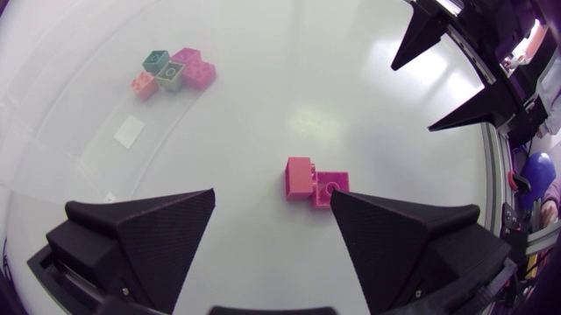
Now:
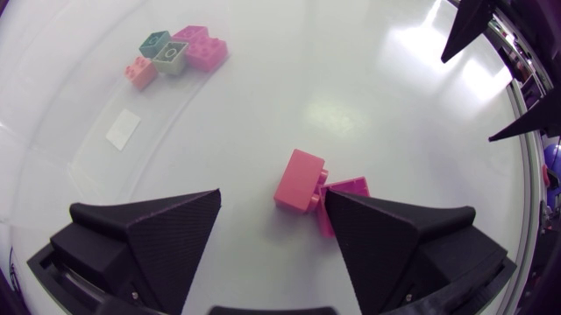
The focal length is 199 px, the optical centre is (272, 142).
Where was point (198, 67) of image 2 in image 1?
[192, 85]
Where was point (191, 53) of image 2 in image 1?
[187, 74]
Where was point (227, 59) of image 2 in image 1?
[215, 80]
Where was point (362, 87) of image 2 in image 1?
[320, 105]
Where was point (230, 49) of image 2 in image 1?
[218, 72]
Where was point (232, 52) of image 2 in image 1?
[220, 75]
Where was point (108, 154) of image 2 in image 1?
[116, 151]
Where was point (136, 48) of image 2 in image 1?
[139, 63]
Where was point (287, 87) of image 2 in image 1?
[260, 105]
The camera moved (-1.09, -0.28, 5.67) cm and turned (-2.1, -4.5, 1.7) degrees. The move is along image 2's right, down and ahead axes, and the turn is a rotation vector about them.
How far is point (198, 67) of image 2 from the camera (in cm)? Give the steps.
In image 1: (192, 85)
Lens distortion: too large to triangulate
Estimated depth ≈ 18.3 cm
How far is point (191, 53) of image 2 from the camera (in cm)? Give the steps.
In image 1: (187, 74)
Lens distortion: too large to triangulate
Estimated depth ≈ 17.2 cm
